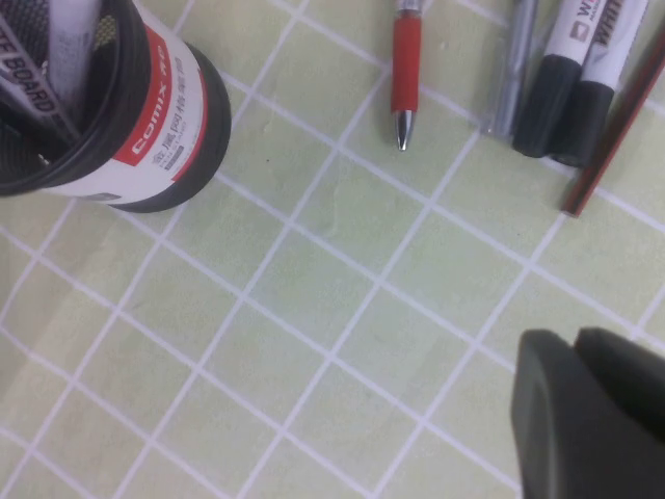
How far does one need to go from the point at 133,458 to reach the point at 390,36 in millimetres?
224

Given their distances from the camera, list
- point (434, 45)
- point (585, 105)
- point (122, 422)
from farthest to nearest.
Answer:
1. point (122, 422)
2. point (434, 45)
3. point (585, 105)

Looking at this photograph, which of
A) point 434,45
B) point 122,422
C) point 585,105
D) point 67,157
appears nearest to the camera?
point 67,157

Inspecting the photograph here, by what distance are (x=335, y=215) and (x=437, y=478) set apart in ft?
0.40

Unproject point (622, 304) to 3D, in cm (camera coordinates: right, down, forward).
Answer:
(12.0, 1.9, 25.5)

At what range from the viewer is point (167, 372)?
0.29 metres

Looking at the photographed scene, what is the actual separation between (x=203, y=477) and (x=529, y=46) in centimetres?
23.5

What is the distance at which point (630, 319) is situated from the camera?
0.25 meters

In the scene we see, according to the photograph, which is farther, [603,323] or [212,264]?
[212,264]

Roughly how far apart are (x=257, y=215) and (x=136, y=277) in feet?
0.21

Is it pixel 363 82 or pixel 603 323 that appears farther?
pixel 363 82

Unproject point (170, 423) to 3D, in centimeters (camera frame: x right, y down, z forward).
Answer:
(-7.0, 7.7, 29.1)

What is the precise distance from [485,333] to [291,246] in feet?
0.30

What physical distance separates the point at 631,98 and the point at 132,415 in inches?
10.09

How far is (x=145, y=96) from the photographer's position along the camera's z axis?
215 millimetres

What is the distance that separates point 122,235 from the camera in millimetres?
299

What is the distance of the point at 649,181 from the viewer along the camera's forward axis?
25.4cm

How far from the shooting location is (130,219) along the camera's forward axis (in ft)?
0.98

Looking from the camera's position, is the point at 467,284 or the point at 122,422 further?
the point at 122,422

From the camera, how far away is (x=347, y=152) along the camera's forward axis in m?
0.28

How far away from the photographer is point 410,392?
10.63 inches

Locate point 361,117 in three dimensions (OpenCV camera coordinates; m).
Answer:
(0.016, -0.061, 0.278)

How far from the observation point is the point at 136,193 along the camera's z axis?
25.7 centimetres
